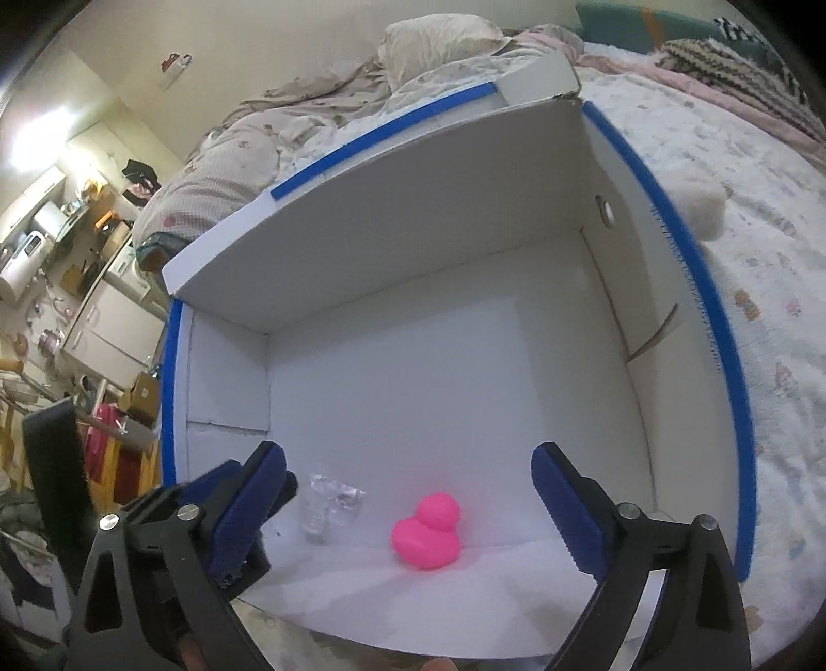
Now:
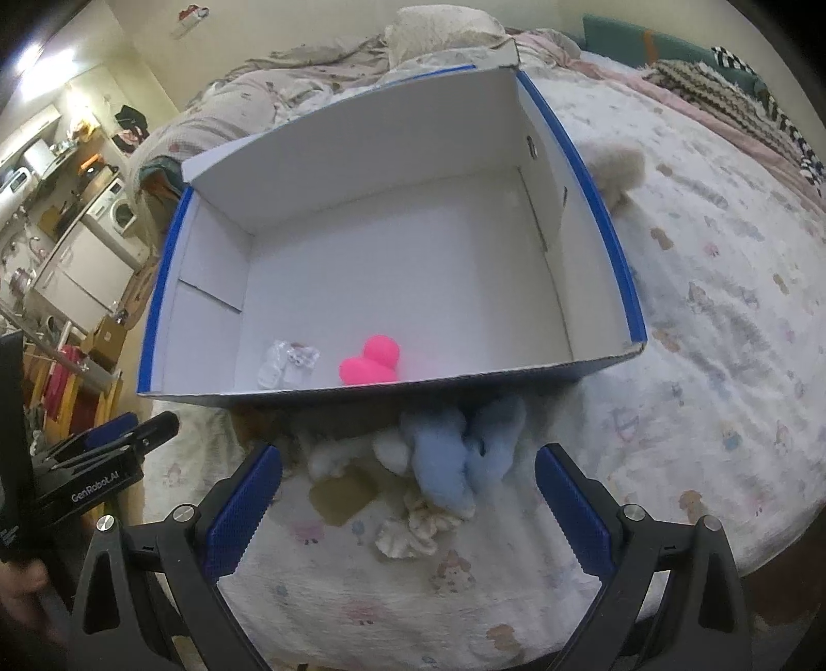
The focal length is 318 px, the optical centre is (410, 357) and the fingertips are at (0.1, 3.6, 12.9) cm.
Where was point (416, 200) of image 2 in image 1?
[459, 287]
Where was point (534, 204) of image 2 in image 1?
[609, 287]
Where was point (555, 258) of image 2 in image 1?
[644, 376]
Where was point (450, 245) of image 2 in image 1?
[509, 356]
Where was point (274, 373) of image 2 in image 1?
[317, 517]
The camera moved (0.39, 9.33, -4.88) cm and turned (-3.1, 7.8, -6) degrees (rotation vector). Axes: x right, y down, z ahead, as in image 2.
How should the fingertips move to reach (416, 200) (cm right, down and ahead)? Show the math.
In image 1: (459, 287)
Lens distortion: too large to triangulate
Depth by eye ≈ 28.9 cm
Right of the camera ≈ 0.6 cm
Down from the camera ≈ -15.7 cm
Offset = (right, down, depth) - fingertips = (0.6, -15.7, 28.9) - (0.1, 3.6, 12.9) = (0.5, -19.3, 16.0) cm
If I closed now, would that point be between the fingertips? no
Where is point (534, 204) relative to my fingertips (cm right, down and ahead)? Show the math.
In image 1: (609, 287)
Lens distortion: too large to triangulate
Depth by eye ≈ 24.9 cm
Right of the camera ≈ 11.2 cm
Down from the camera ≈ -14.0 cm
Offset = (right, down, depth) - fingertips = (11.2, -14.0, 24.9) - (0.1, 3.6, 12.9) = (11.1, -17.6, 12.0) cm
If I closed now, would that point be between the fingertips? no
